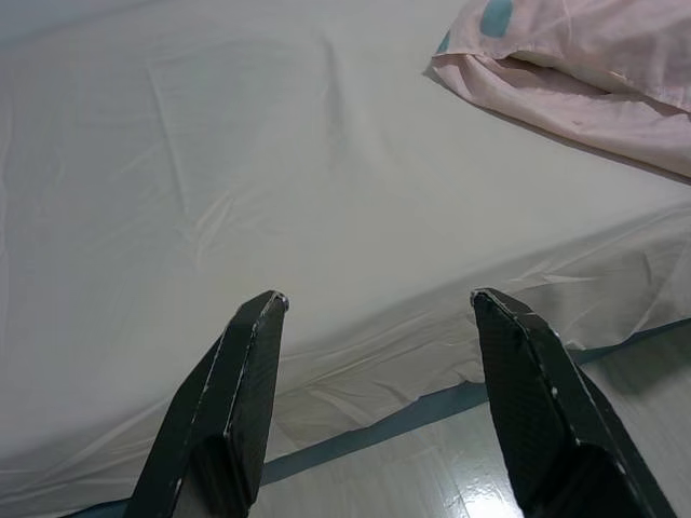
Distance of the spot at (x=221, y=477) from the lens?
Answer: 2.8 inches.
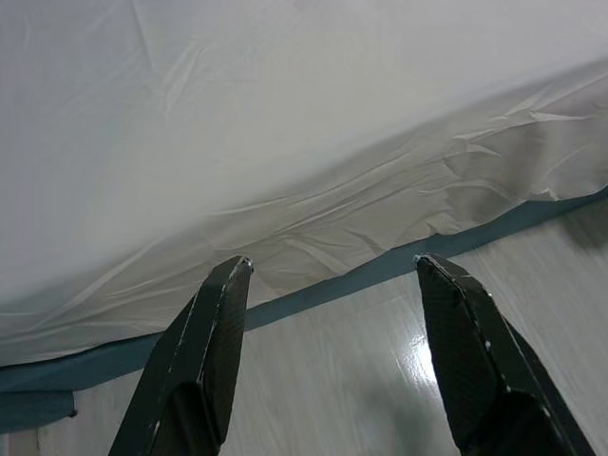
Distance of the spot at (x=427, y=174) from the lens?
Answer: 15.0 inches.
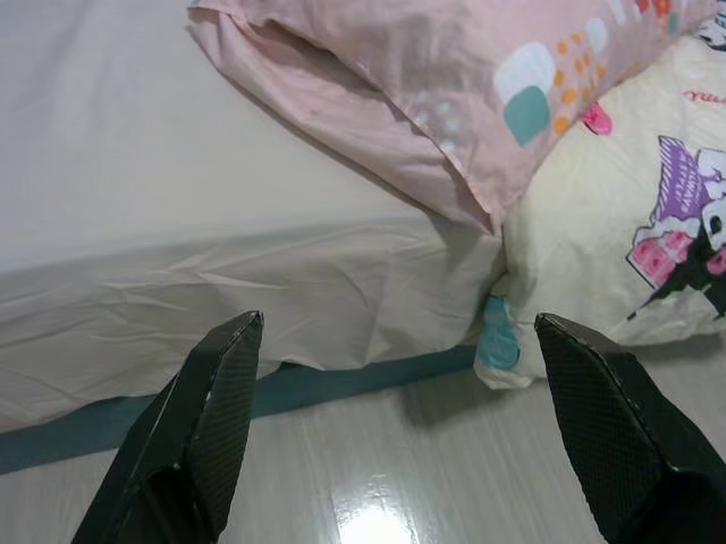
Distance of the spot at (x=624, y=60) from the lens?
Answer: 19.9 inches.
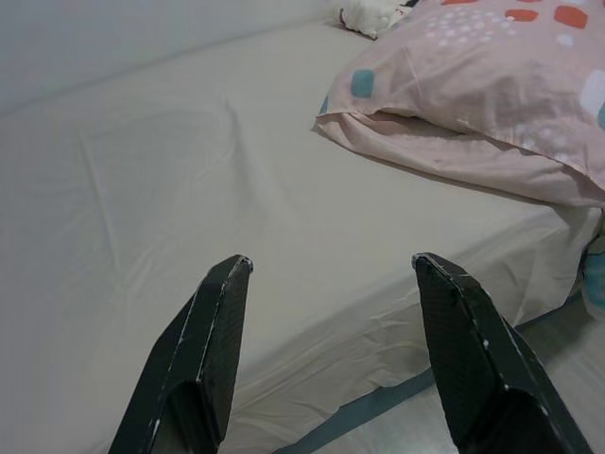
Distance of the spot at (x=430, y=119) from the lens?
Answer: 21.7 inches.
